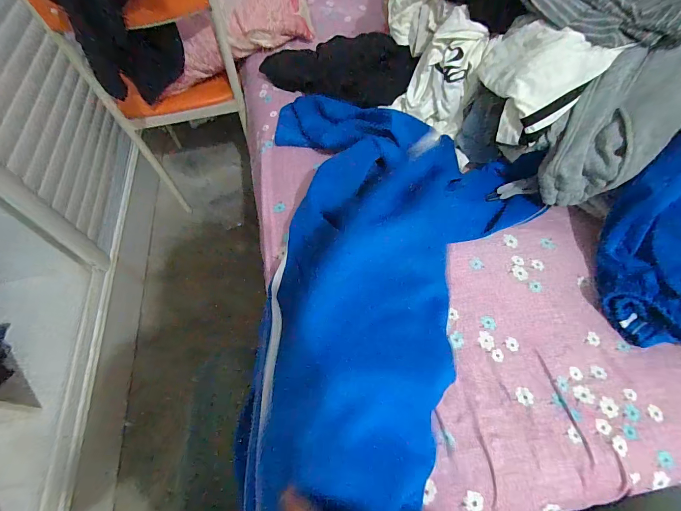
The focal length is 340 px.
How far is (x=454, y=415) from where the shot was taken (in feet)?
1.414

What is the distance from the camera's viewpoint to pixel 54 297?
0.902 meters

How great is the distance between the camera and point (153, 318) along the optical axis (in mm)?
1043

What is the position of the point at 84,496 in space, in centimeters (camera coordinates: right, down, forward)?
(-54.4, 51.3, 72.5)

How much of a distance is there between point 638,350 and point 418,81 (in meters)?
0.570

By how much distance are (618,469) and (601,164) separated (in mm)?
402

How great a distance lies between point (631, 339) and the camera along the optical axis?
0.480 meters

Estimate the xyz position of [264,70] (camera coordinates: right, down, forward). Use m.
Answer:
(-0.184, -0.445, 0.821)

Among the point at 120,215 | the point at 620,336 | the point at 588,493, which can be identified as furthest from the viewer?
the point at 120,215

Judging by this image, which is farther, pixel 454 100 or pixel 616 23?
pixel 454 100

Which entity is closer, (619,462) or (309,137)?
(619,462)

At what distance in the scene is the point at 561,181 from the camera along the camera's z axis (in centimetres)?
52.5

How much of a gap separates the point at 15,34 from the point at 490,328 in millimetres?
1123

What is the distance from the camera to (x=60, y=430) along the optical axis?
2.499 feet

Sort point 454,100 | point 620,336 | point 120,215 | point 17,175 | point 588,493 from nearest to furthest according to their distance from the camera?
point 588,493 < point 620,336 < point 454,100 < point 17,175 < point 120,215

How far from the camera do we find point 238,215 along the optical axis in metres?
1.264

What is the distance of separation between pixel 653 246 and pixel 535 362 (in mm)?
236

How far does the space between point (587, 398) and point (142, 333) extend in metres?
1.082

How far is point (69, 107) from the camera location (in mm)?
907

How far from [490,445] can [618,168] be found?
0.428 m

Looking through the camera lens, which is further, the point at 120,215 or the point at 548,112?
the point at 120,215

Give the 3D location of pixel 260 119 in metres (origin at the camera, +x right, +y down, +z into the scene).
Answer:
(-0.182, -0.309, 0.775)

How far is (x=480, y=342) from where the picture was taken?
1.601 ft
